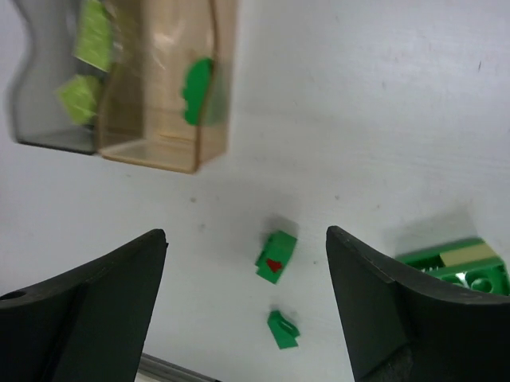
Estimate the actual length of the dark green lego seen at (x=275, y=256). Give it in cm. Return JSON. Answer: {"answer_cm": 4.2}
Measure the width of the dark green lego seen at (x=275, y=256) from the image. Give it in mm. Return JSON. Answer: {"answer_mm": 22}
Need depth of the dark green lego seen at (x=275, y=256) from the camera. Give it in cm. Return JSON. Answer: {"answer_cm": 25.2}
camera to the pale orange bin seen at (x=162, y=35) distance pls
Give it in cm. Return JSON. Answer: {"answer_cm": 25.6}
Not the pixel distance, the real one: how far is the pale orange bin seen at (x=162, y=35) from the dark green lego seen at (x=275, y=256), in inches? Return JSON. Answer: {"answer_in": 8.0}
